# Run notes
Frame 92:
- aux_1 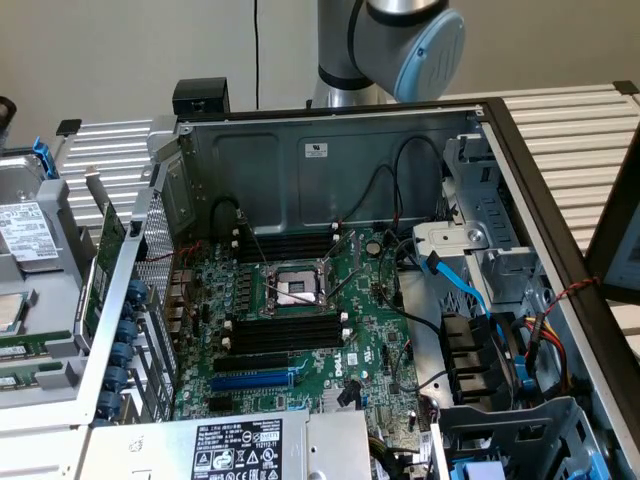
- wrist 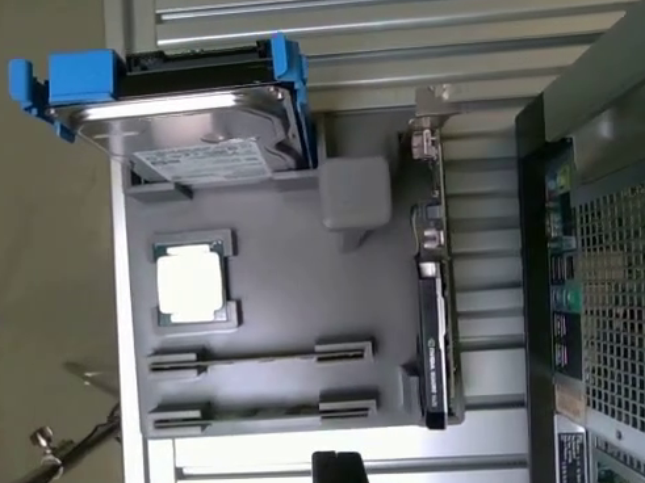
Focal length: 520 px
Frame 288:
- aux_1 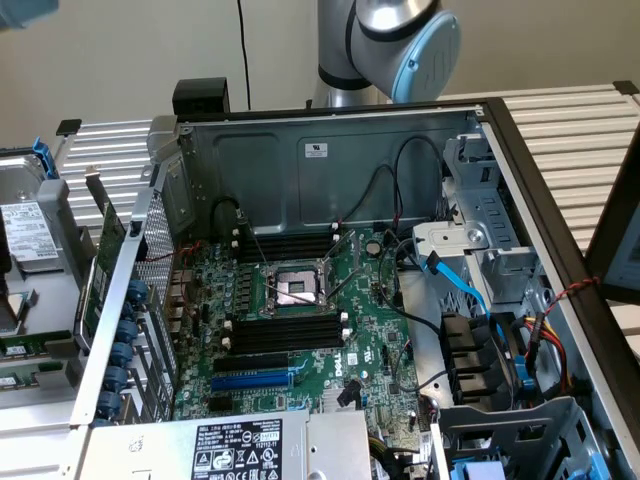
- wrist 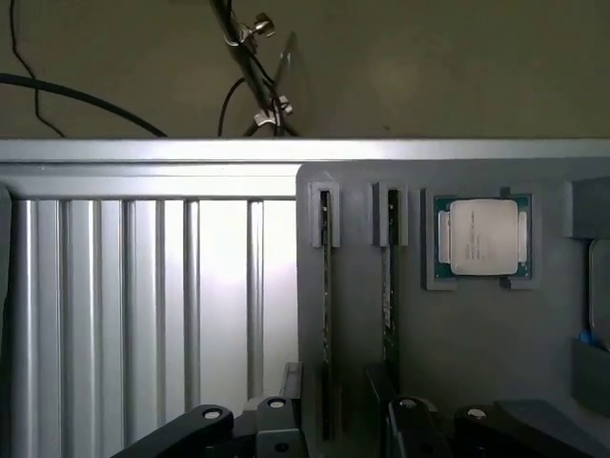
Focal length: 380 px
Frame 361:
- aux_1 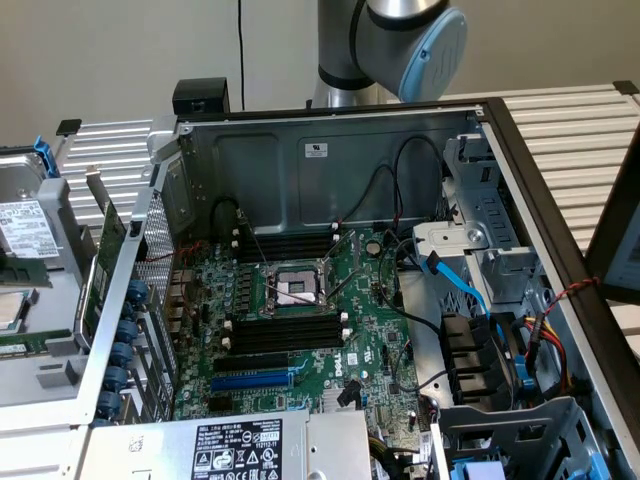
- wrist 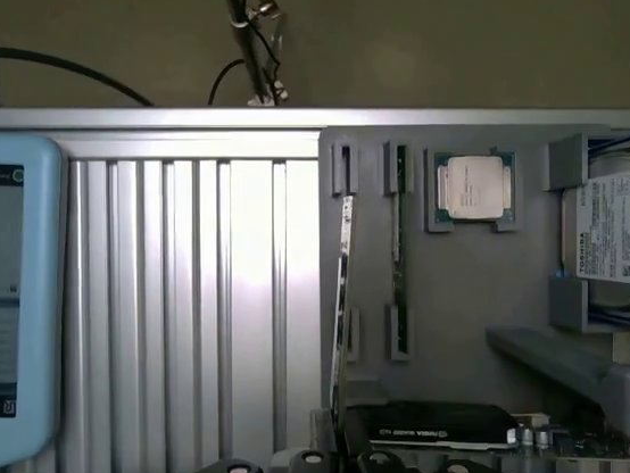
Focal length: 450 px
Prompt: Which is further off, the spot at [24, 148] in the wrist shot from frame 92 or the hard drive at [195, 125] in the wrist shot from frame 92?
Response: spot at [24, 148] in the wrist shot from frame 92

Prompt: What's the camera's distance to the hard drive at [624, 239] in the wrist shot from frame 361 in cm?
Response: 25.0

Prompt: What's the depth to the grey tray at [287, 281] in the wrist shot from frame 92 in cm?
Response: 34.2

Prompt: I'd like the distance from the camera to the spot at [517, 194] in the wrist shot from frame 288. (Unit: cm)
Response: 20.9

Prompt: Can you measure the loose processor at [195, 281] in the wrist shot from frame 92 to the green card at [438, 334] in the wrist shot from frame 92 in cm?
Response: 15.7

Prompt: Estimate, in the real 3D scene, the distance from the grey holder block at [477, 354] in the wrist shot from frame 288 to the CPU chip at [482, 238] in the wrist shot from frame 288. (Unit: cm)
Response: 7.1

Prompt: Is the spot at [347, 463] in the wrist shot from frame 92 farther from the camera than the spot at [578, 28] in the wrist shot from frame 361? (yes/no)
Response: no

